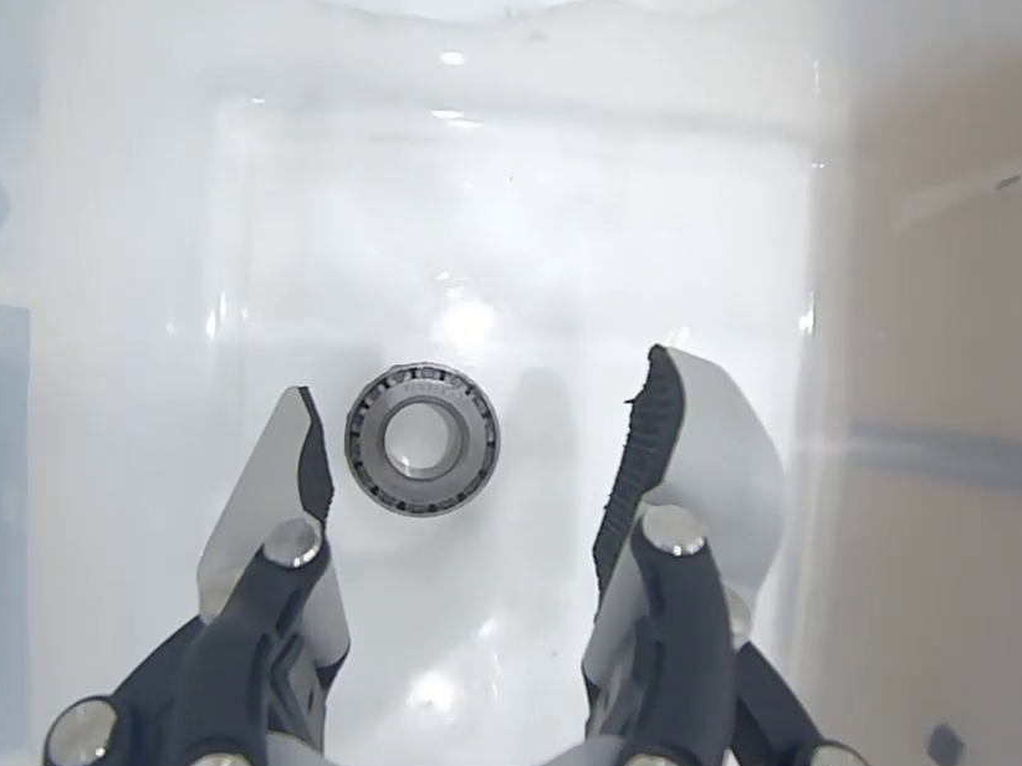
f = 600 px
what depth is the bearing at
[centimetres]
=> 15.4 centimetres
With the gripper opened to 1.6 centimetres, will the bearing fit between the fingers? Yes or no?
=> no
